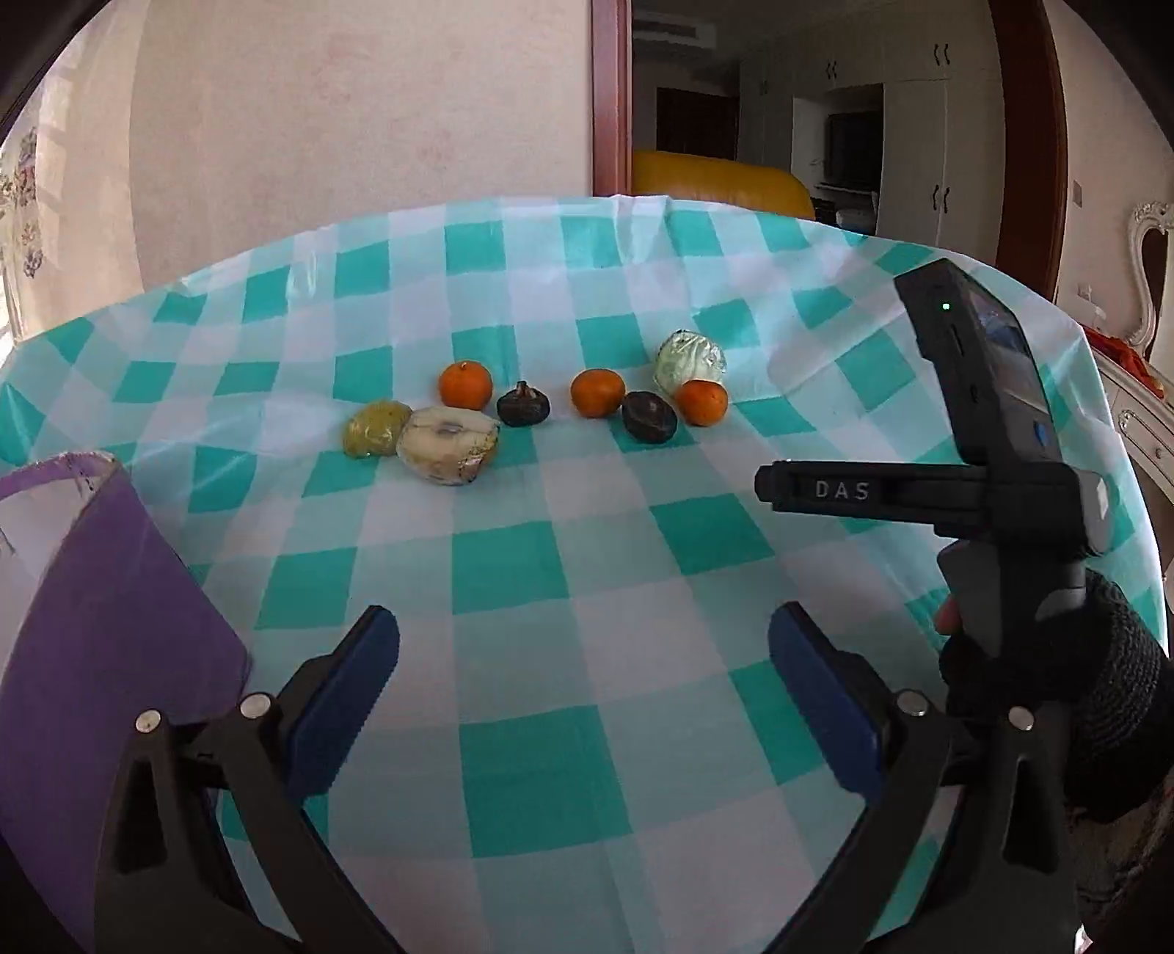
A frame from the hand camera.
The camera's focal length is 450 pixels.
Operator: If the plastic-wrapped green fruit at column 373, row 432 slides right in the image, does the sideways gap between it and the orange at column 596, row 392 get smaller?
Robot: Yes.
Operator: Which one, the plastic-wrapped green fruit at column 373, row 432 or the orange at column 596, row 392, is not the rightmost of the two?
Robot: The plastic-wrapped green fruit.
